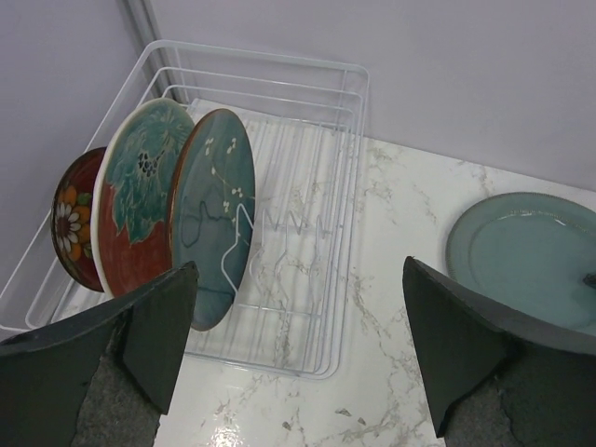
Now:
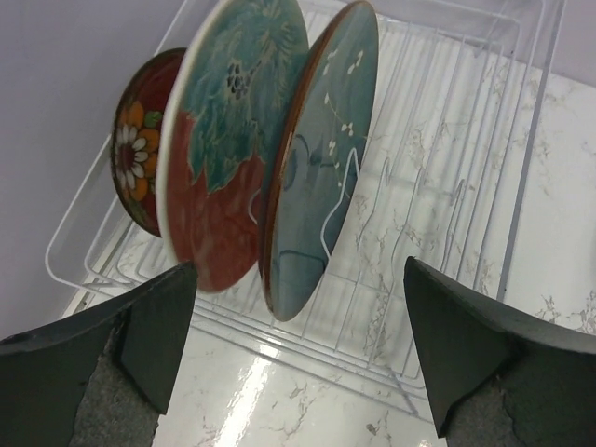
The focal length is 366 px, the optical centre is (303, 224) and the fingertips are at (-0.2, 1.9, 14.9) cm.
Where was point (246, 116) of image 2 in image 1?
[156, 189]
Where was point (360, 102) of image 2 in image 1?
[243, 173]
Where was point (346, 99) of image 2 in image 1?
[231, 171]
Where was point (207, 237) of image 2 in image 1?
[132, 277]
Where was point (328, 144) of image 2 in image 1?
[222, 204]
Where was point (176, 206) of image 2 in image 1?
[106, 250]
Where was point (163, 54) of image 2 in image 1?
[89, 152]
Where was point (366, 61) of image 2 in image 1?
[240, 145]
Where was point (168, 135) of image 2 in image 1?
[98, 197]
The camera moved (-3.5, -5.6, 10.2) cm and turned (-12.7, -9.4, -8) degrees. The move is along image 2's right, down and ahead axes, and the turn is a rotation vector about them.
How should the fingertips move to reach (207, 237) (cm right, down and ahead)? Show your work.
Match in image 1: (132, 277)
Lens distortion: small
Without the rotation = (132, 277) rotated by (12.7, 9.4, 8) degrees = (201, 176)
Shift in y = 176 - 237 = -61 px
Pixels from centre = 176 - 224 = -48 px
Depth = (focal length × move down - pixels from centre × move ahead) / shift = (366 × (-5.6) - (-48) × 10.2) / (-61) = (-2049.6 - (-489.6)) / (-61) = -1560 / (-61) = 25.6 cm
Right of the camera = (x - centre x) × depth / focal length = (207 - 303) × 25.6 / 366 = -6.7 cm
Down from the camera = (y - centre y) × depth / focal length = (237 - 224) × 25.6 / 366 = 0.9 cm
Offset = (right, down, depth) - fingertips = (-6.7, 0.9, 25.6) - (-0.2, 1.9, 14.9) = (-6.5, -1.0, 10.7) cm
Between the fingers? no
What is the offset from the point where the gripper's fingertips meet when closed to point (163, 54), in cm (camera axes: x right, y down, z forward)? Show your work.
Match in image 1: (89, 152)
Lens distortion: small
Without the rotation = (89, 152) rotated by (12.7, 9.4, 8) degrees = (168, 46)
Shift in y = 46 - 54 = -8 px, too small to triangulate
Estimated depth ≈ 26.8 cm
Right of the camera ≈ -10.4 cm
Down from the camera ≈ -12.6 cm
Offset = (right, down, depth) - fingertips = (-10.4, -12.6, 26.8) - (-0.2, 1.9, 14.9) = (-10.2, -14.5, 11.9) cm
Between the fingers? no
